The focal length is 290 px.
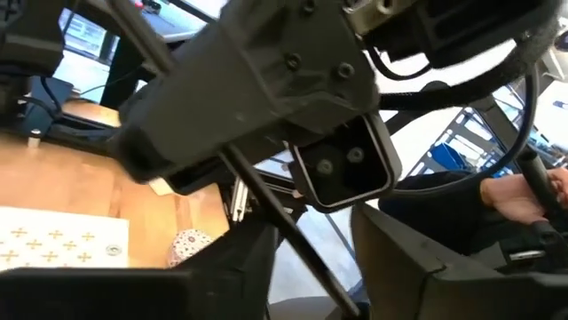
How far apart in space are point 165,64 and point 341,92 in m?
0.06

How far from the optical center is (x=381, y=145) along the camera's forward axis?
0.13 meters

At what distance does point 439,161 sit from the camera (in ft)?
11.01

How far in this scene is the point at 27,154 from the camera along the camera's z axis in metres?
0.41

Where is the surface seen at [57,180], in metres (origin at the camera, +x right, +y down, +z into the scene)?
(-0.321, 0.025, 0.397)

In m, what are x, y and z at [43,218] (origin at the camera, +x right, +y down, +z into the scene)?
(-0.156, 0.035, 0.182)

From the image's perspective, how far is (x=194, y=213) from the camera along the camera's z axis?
0.50m

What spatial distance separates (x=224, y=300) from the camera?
0.05 meters

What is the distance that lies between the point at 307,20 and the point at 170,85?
5.3 cm

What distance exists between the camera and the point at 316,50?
10.2 cm

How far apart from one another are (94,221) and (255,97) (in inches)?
7.05

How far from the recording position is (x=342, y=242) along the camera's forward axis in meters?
2.52

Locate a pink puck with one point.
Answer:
(185,244)

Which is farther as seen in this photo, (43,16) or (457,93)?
(43,16)

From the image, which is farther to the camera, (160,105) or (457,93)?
(457,93)

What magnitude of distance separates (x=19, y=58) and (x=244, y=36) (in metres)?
0.43

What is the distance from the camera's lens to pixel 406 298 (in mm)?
67

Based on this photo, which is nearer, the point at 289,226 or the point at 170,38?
the point at 289,226
